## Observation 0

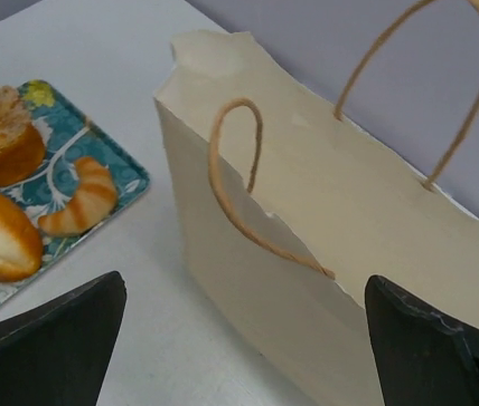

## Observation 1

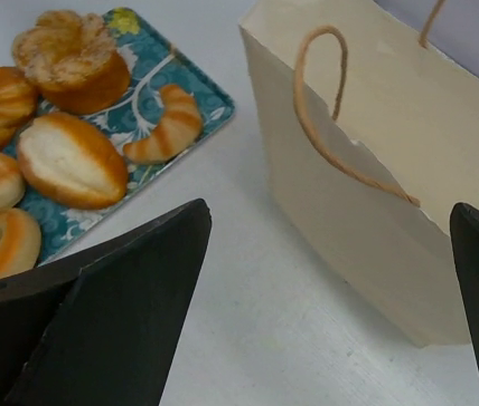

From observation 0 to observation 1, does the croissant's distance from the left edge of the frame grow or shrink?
Grow.

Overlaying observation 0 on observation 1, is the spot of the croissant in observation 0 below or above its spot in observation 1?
Below.

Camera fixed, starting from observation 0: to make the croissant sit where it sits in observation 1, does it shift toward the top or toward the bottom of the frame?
Toward the top.

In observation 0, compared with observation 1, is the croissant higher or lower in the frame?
Lower.

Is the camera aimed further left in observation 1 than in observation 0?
Yes.

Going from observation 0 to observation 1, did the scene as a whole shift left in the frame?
No.

